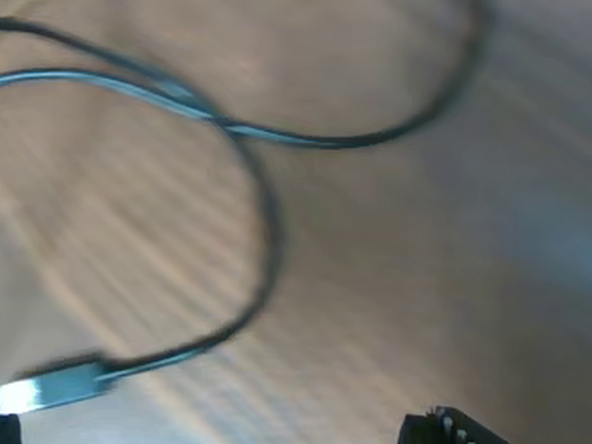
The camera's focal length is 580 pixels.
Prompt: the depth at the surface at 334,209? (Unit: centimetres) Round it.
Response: 25

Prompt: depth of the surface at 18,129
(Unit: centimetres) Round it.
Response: 25

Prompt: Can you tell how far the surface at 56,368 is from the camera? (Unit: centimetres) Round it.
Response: 22

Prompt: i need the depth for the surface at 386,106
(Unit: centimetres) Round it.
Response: 26

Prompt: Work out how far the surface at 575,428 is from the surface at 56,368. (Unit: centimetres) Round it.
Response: 20

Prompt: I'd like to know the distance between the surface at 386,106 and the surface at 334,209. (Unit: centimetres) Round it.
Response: 5

